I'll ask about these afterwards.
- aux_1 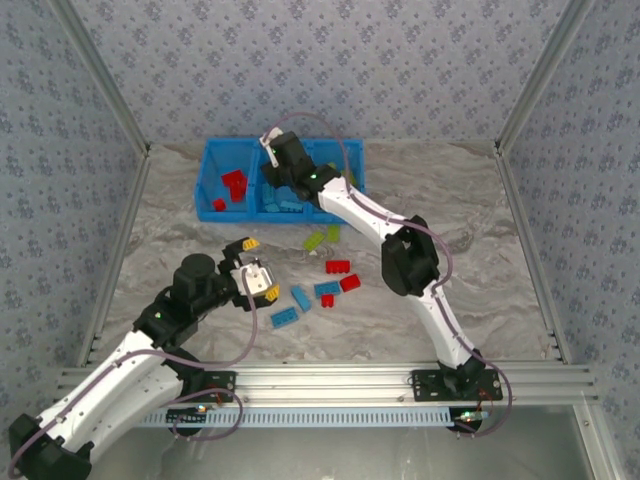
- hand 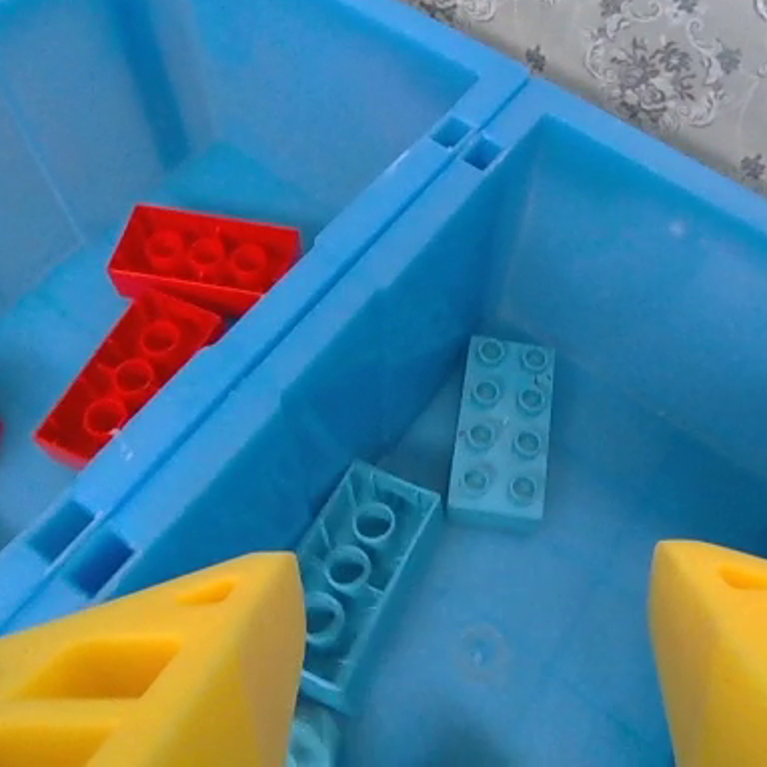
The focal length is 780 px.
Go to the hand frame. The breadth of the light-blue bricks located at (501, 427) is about 3.2 cm.
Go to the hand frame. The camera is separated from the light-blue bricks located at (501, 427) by 27.0 cm.
